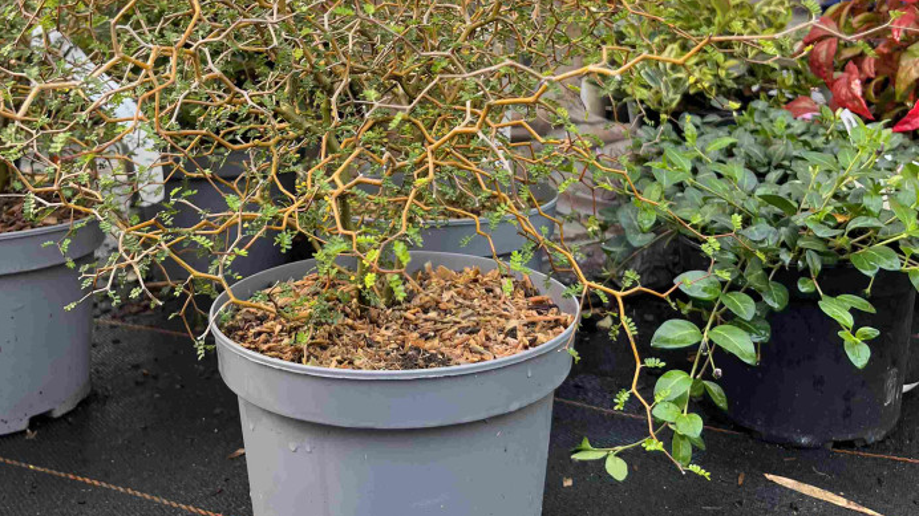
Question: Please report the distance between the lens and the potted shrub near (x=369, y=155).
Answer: 103 cm

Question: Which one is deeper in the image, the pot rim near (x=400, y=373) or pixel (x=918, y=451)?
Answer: Pixel (x=918, y=451)

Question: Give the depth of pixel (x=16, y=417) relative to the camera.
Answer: 130 cm

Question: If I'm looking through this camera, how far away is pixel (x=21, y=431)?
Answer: 132 cm

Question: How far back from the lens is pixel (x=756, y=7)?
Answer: 146 cm

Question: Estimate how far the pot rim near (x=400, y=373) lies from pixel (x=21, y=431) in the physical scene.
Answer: 51 cm

